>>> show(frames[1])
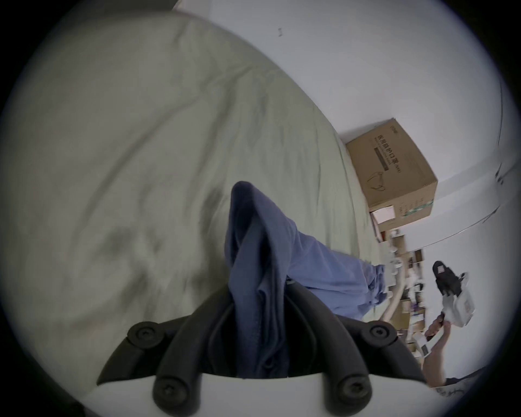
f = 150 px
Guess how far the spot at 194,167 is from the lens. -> around 5.0 in
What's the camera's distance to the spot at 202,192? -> around 4.9 in
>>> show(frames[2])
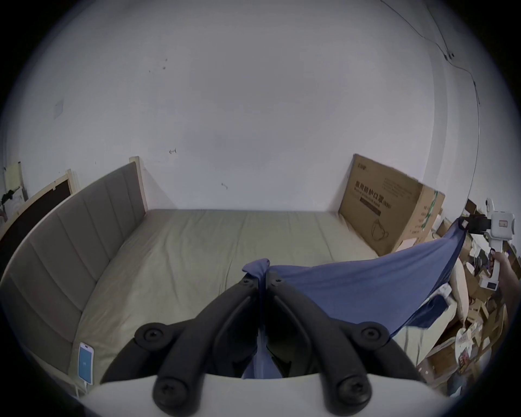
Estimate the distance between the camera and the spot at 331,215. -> around 44.8 in
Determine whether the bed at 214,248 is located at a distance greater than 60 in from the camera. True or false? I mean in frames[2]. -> false
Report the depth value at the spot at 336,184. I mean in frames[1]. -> around 15.4 in
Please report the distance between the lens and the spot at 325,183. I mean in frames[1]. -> around 13.2 in
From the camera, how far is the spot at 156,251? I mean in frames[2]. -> around 24.1 in
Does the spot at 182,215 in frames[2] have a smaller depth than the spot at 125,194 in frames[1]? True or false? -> false
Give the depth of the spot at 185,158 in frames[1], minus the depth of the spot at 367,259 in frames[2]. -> -23.2 in
